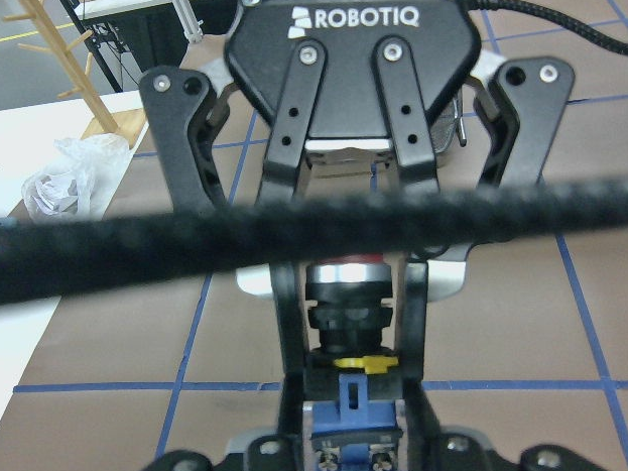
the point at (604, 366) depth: 0.487 m.
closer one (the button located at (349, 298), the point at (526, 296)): The button located at (349, 298).
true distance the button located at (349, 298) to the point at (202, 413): 0.465 m.
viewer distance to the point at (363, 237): 0.125 m.
